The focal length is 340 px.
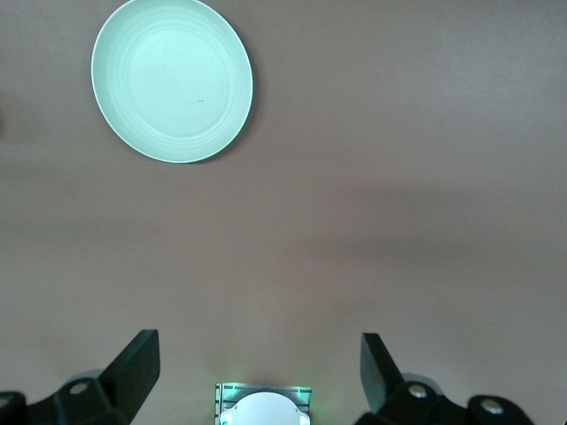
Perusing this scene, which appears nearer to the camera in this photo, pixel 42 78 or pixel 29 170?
pixel 42 78

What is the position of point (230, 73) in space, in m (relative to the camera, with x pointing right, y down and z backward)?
(-0.080, -0.206, -0.499)

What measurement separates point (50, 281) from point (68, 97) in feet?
1.06

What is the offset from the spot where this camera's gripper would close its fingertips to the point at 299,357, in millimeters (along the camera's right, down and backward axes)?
(37, 224, -511)

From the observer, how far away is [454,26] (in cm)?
49.2

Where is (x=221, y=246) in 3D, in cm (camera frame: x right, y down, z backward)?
(-11.0, 5.7, -59.4)

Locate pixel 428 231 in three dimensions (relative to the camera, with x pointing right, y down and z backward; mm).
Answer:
(248, 31, -596)

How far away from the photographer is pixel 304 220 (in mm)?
582

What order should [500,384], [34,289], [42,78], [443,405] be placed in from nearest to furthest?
[443,405], [42,78], [34,289], [500,384]

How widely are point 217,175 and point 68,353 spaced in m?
0.47

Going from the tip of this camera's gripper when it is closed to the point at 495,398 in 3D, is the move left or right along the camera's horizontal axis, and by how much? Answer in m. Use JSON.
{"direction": "right", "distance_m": 0.071}

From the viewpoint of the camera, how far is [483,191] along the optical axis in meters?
0.57

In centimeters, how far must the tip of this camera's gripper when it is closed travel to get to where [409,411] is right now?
8.3

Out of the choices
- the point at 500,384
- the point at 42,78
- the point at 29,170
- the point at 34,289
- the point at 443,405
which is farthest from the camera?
the point at 500,384

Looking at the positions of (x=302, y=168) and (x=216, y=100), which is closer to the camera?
(x=216, y=100)

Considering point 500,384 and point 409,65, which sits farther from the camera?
point 500,384

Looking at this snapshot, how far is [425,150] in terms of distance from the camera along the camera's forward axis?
1.803 feet

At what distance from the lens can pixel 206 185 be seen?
0.56 meters

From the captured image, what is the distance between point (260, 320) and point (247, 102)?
1.291 feet

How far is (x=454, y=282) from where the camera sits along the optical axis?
630mm

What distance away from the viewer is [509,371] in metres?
0.70

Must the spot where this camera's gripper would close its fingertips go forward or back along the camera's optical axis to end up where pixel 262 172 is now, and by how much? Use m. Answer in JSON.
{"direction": "forward", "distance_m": 0.391}

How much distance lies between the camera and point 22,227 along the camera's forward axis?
0.57 m

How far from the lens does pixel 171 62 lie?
49.5cm

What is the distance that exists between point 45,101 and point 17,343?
0.46 metres

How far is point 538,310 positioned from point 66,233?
2.880 ft

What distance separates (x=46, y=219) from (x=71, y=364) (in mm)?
303
